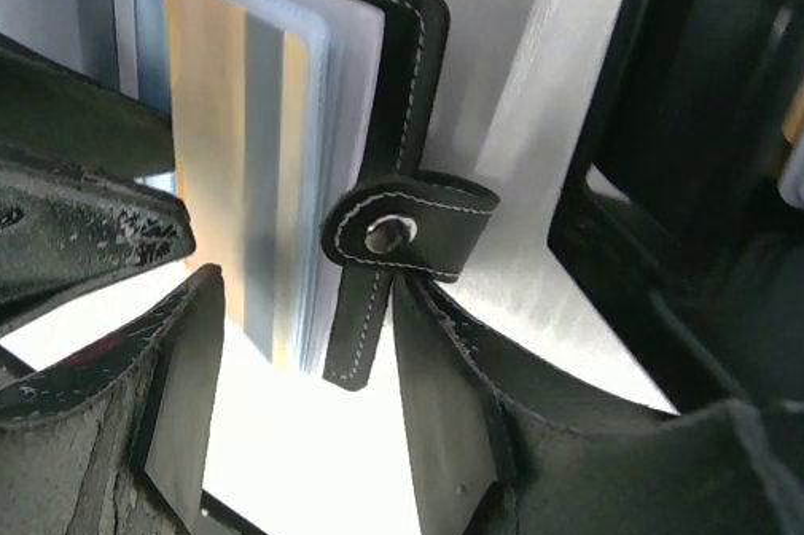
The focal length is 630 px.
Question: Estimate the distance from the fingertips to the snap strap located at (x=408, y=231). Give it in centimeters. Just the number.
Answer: 3

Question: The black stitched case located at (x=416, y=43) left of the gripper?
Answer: No.

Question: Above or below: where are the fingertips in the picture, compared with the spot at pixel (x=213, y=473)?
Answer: Above.

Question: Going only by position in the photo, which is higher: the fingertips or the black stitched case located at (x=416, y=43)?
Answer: The black stitched case located at (x=416, y=43).

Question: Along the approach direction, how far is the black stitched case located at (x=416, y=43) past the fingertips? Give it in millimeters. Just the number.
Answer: 17

